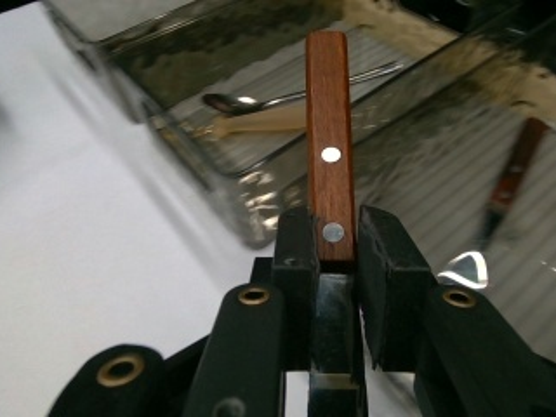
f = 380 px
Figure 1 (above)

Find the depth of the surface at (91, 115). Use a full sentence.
The distance from the camera to the surface at (91, 115) is 34.8 centimeters.
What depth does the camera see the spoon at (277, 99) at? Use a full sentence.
The spoon at (277, 99) appears at a camera distance of 33.3 centimeters.
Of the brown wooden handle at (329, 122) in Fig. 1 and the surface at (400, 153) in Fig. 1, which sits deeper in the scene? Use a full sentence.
Of the two, the brown wooden handle at (329, 122) in Fig. 1 and the surface at (400, 153) in Fig. 1, the farther is the surface at (400, 153) in Fig. 1.
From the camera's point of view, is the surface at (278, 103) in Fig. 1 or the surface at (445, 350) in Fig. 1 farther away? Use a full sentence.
Between the surface at (445, 350) in Fig. 1 and the surface at (278, 103) in Fig. 1, the one lying at greater depth is the surface at (278, 103) in Fig. 1.
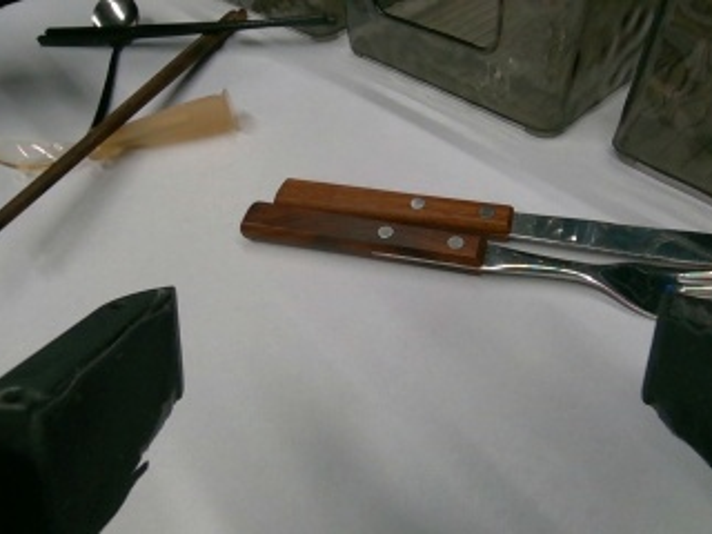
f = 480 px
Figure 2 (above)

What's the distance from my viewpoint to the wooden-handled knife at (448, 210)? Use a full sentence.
Seen from the camera, the wooden-handled knife at (448, 210) lies at a depth of 18.5 centimeters.
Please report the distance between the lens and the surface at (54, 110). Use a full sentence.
The photo places the surface at (54, 110) at a depth of 30.3 centimeters.
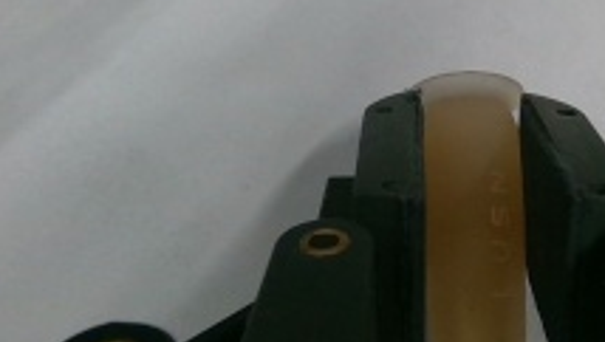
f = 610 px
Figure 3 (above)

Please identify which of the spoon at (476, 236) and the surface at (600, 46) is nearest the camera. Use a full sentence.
Of the spoon at (476, 236) and the surface at (600, 46), the camera is closer to the spoon at (476, 236).
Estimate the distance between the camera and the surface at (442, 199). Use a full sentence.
The distance between the lens and the surface at (442, 199) is 8.2 centimeters.
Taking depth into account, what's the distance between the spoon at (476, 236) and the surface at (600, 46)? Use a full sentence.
Taking depth into account, the spoon at (476, 236) and the surface at (600, 46) are 6.1 centimeters apart.
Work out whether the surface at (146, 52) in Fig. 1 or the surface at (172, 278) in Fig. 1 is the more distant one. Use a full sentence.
As for the surface at (146, 52) in Fig. 1 and the surface at (172, 278) in Fig. 1, the farther away is the surface at (146, 52) in Fig. 1.
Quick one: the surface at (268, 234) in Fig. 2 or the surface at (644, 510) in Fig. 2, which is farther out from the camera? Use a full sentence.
Out of the surface at (644, 510) in Fig. 2 and the surface at (268, 234) in Fig. 2, the one further from the camera is the surface at (268, 234) in Fig. 2.
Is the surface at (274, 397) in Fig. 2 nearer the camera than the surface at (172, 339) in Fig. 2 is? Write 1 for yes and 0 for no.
0
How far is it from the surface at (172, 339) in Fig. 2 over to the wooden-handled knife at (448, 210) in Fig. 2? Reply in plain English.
Straight-line distance, the surface at (172, 339) in Fig. 2 to the wooden-handled knife at (448, 210) in Fig. 2: 12.8 centimeters.
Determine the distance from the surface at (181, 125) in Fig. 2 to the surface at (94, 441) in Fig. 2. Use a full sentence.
Taking depth into account, the surface at (181, 125) in Fig. 2 and the surface at (94, 441) in Fig. 2 are 21.9 centimeters apart.
